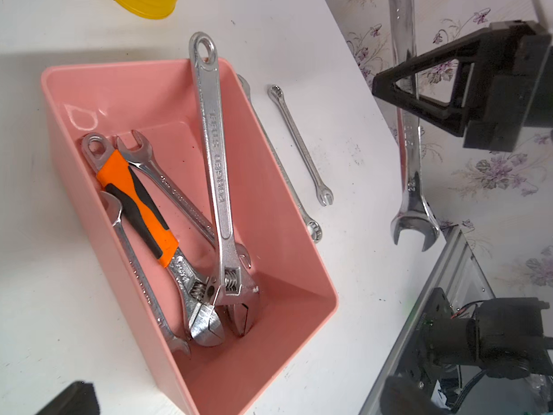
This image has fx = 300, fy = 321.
Measured against the claw, the small open-ended wrench at pixel <179, 342> lies left.
Distance from the fingertips to the plain wrench at pixel <275, 92>: 40.3 centimeters.
The side-to-side move that centers the gripper on the salmon-pink storage box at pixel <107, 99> is 10.5 centimeters to the left.
The approach depth from the fingertips to the small open-ended wrench at pixel <179, 342> is about 12.2 centimeters.
Viewed through the wrist-mounted camera, the salmon-pink storage box is displaced vertically from the gripper's boresight by 6.2 centimeters up.
The camera is separated from the salmon-pink storage box by 23.5 centimeters.
